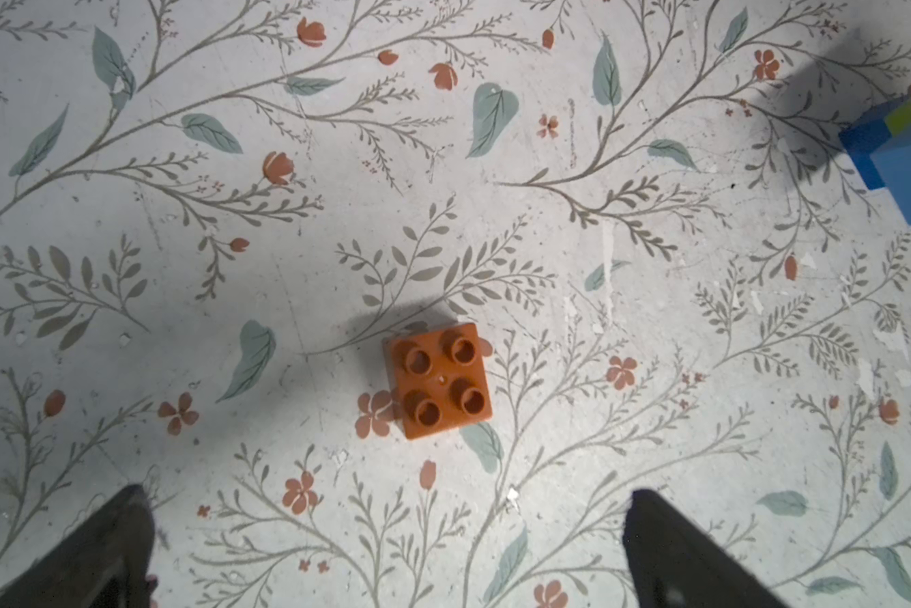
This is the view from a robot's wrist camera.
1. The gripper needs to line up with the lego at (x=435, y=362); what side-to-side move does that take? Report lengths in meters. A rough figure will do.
0.01 meters to the right
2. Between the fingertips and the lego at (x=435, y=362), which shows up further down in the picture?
the fingertips
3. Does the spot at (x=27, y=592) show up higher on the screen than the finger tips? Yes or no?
no
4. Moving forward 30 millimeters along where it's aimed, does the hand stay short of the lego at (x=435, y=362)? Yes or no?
yes
